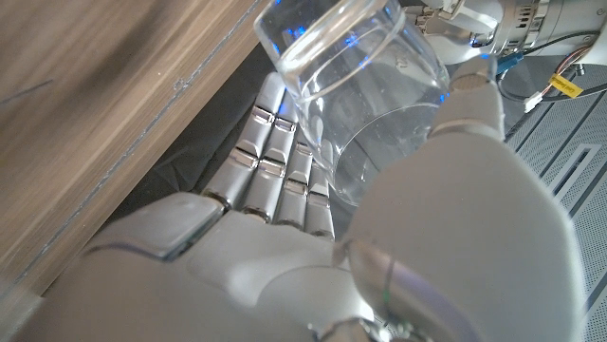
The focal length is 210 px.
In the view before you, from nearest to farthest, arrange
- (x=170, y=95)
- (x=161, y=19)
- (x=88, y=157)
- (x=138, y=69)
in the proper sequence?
(x=161, y=19) < (x=138, y=69) < (x=88, y=157) < (x=170, y=95)

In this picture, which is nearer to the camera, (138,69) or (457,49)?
(138,69)

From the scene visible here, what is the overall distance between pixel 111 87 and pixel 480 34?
0.369 m

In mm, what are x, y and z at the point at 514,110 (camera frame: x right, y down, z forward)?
(817, -247, 831)

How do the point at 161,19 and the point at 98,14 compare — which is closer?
the point at 98,14

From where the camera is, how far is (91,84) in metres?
0.120

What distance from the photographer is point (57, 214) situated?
0.687 feet

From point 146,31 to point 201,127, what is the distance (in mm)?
404

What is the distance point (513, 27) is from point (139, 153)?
507 millimetres

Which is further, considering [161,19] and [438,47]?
[438,47]

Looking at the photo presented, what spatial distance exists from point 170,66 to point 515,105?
1.148m

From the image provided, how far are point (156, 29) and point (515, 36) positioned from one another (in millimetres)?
370

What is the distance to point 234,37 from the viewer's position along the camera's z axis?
0.303 metres

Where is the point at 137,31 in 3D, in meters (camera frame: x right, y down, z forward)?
(-0.098, -0.078, 0.121)

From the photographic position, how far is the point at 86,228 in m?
0.355

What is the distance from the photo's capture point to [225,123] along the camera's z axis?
1.681ft

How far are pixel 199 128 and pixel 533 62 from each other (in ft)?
3.860

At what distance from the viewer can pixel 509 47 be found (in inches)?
10.22

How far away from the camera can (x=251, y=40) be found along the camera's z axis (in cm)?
42.4

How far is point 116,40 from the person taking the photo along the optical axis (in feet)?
0.366

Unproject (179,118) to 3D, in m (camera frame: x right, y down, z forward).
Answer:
(-0.223, -0.097, 0.368)

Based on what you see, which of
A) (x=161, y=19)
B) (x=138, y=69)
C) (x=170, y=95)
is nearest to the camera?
(x=161, y=19)

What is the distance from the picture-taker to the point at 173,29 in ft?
0.497
